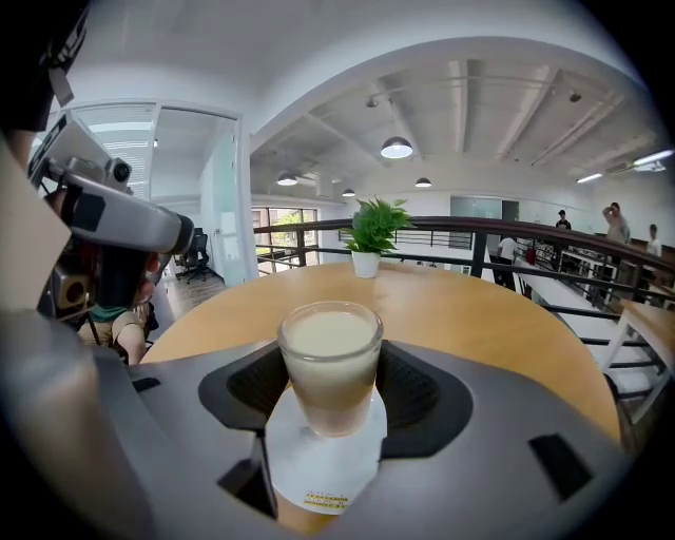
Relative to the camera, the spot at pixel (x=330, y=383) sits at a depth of 69 millimeters.
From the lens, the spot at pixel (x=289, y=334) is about 77 millimeters away.
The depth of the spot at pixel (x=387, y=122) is 3066 millimeters.
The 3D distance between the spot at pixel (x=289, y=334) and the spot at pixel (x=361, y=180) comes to 6892 millimeters.
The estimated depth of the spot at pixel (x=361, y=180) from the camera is 5933 millimeters.
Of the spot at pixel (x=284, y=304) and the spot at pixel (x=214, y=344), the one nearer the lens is the spot at pixel (x=214, y=344).
